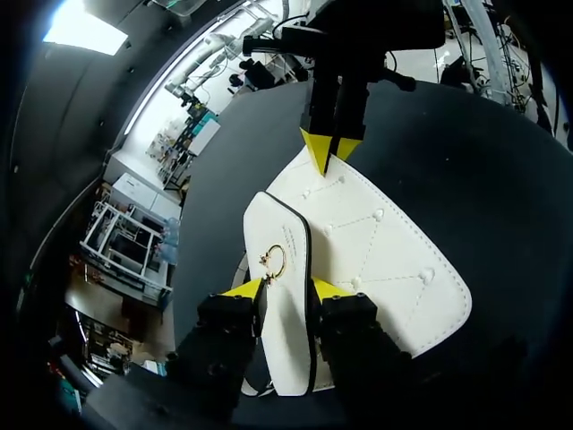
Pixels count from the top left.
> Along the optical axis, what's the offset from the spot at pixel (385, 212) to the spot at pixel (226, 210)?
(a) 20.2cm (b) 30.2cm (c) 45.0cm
b
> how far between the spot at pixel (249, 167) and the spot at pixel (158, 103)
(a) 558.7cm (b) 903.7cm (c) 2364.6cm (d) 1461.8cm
a
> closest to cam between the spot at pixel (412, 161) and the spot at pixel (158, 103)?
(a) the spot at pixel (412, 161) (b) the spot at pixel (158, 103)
a
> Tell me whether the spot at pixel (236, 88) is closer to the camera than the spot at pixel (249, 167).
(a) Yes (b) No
b
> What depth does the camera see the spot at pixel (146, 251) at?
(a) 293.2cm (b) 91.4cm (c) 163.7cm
a
